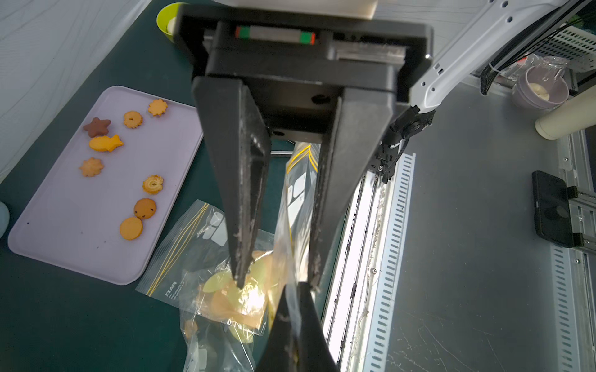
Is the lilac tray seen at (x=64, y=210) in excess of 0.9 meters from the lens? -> no
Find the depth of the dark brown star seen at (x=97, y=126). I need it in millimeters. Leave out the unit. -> 474
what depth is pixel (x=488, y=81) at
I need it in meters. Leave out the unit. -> 0.580
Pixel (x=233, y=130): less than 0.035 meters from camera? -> no
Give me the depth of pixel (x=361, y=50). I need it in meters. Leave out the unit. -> 0.079
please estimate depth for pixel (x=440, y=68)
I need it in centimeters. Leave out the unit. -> 32.9
